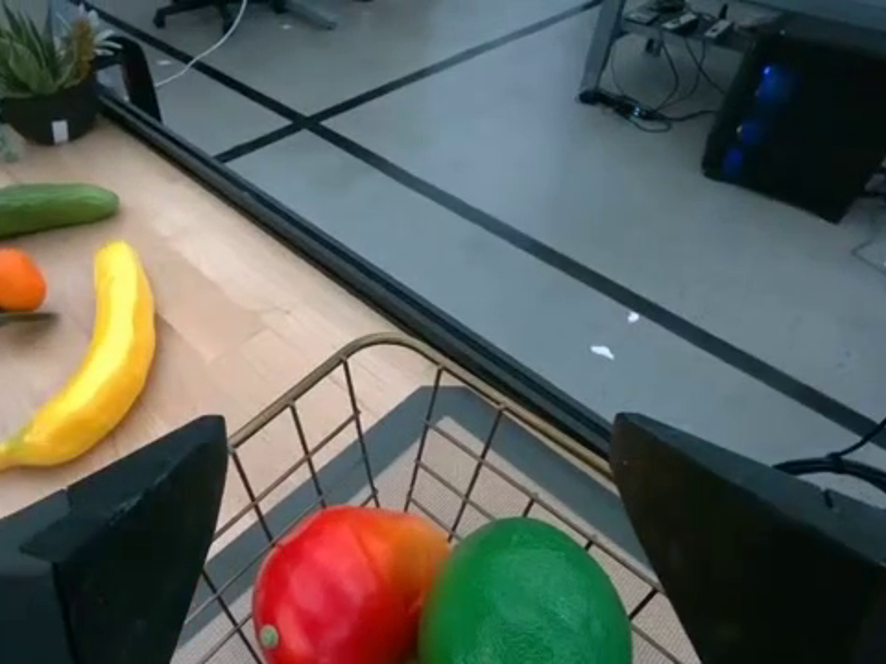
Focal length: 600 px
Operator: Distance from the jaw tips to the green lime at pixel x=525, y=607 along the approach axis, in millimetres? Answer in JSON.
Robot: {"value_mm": 39}
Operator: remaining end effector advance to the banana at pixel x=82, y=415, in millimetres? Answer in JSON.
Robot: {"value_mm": 197}
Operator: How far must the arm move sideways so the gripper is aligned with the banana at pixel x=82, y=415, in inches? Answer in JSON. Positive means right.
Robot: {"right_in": -6.5}
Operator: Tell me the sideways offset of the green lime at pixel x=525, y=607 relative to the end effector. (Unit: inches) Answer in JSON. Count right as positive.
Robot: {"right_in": 1.5}
